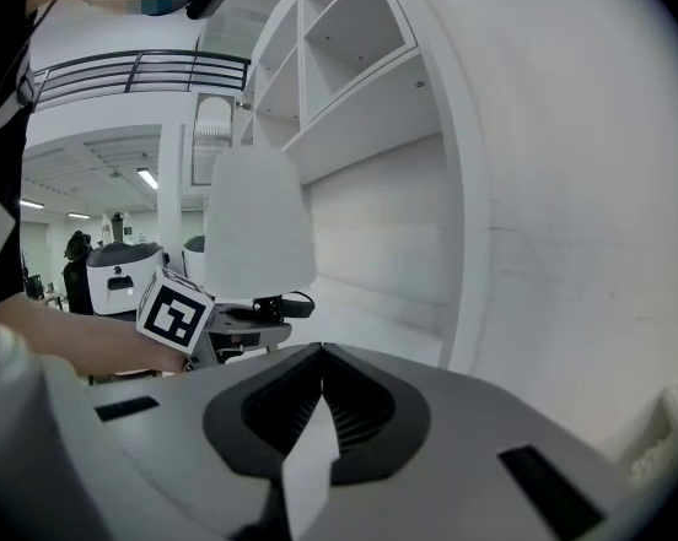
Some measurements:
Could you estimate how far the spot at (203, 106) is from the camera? Looking through the camera, the spot at (203, 106) is about 62.2 centimeters away.
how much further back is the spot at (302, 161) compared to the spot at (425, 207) Seen from the camera, the spot at (302, 161) lies further off than the spot at (425, 207) by about 8.6 centimeters.
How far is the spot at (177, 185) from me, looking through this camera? Relative to the camera, the spot at (177, 185) sits at a depth of 140.1 centimeters.
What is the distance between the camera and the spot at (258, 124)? The spot at (258, 124) appears at a camera distance of 60.8 centimeters.
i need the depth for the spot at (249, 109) The distance between the lens and the spot at (249, 109) is 78.2 centimeters.
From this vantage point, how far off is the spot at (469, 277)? The spot at (469, 277) has a depth from the camera of 20.7 centimeters.
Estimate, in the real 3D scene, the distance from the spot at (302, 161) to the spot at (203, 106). The segment joining the spot at (302, 161) and the spot at (203, 106) has a length of 81.6 centimeters.
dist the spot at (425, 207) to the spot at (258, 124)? A string stretched from the spot at (425, 207) to the spot at (258, 124) would measure 74.2 centimeters.
